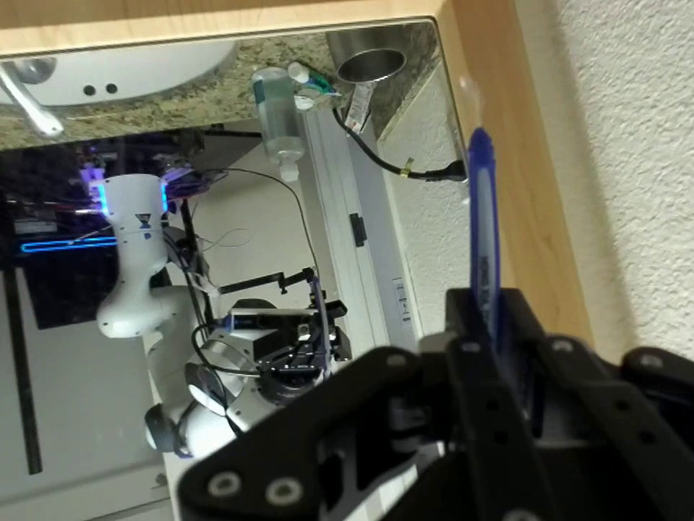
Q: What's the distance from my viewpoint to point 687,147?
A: 32.5 cm
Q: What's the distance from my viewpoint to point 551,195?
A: 39.8 cm
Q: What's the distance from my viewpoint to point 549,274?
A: 39.1 cm
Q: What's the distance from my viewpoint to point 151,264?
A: 135.1 cm
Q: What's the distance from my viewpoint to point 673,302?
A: 35.8 cm
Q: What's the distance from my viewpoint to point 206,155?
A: 136.9 cm
